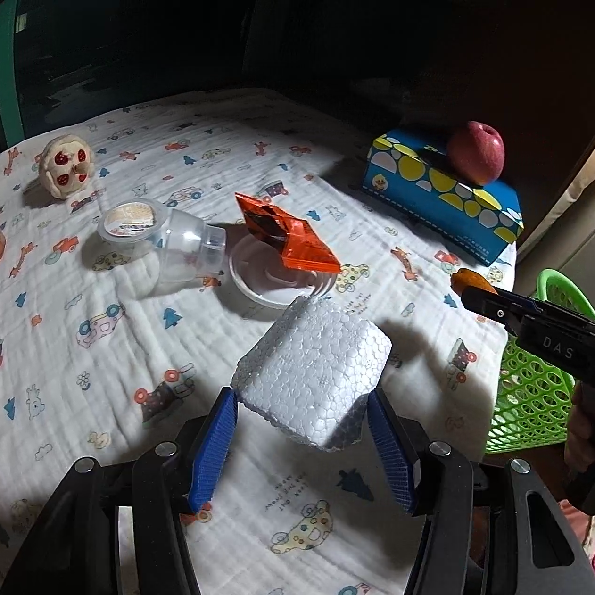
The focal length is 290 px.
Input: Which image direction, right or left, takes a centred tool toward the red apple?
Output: right
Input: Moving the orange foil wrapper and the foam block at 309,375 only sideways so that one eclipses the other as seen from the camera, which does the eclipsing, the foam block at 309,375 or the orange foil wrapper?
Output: the foam block
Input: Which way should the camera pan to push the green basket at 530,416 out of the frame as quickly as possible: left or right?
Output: left
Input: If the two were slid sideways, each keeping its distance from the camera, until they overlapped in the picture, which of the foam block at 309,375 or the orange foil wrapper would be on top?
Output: the foam block
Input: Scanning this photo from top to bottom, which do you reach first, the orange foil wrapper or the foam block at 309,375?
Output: the orange foil wrapper
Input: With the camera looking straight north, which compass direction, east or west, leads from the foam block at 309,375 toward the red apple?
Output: east
